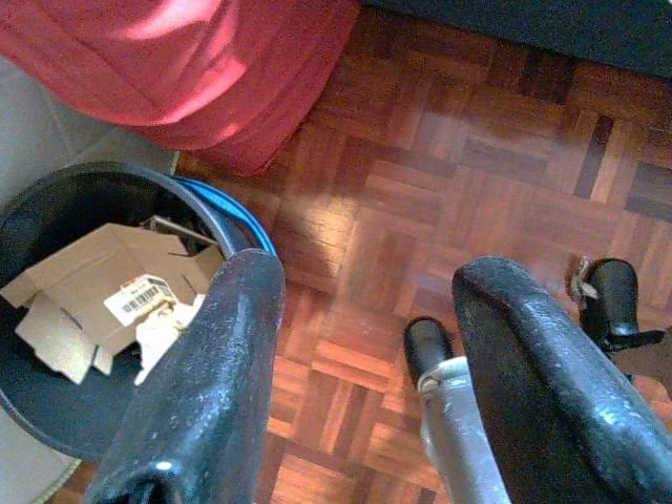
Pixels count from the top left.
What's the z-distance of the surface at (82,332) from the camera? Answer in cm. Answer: I'd say 54.8 cm.
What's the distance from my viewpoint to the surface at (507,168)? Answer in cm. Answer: Maybe 65.6 cm.
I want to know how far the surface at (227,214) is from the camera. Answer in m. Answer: The depth is 0.507 m.
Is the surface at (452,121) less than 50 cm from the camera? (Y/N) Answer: N.
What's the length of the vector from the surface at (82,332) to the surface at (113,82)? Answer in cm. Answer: ~34.5 cm
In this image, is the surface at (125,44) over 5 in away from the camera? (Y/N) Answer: Y.
